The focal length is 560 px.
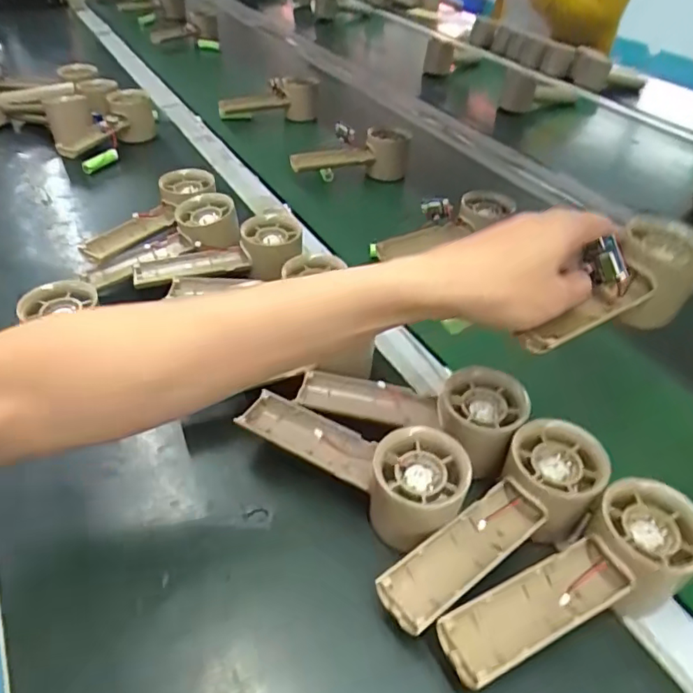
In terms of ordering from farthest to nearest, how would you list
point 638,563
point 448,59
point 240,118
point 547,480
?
point 448,59 → point 240,118 → point 547,480 → point 638,563

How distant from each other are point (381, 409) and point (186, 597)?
174 mm

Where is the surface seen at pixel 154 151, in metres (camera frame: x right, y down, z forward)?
(-0.268, -0.273, 0.776)

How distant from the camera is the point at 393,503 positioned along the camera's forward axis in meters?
0.314

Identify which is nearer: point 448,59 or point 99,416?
point 99,416

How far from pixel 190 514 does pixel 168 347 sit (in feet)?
0.459

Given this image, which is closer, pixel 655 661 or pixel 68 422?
pixel 68 422

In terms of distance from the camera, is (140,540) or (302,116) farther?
(302,116)

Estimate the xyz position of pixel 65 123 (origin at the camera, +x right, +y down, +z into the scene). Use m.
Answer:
(-0.390, -0.308, 0.769)

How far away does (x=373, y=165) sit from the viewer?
74.0 cm

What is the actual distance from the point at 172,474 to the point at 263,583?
10.4 cm

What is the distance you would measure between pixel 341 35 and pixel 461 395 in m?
1.492

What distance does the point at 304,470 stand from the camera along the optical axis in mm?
377

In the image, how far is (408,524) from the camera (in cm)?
31.8

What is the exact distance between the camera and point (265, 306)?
11.12 inches

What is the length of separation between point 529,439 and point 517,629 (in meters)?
0.110

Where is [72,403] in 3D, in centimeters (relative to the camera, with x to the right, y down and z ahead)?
(-13.4, 2.8, 27.2)

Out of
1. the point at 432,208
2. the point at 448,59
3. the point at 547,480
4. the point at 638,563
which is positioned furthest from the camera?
the point at 448,59

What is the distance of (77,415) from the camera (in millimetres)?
273

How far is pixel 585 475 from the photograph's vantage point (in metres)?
0.333

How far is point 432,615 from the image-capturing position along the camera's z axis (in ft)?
0.931

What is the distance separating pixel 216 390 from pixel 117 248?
1.047 ft

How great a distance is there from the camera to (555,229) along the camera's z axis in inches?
11.38
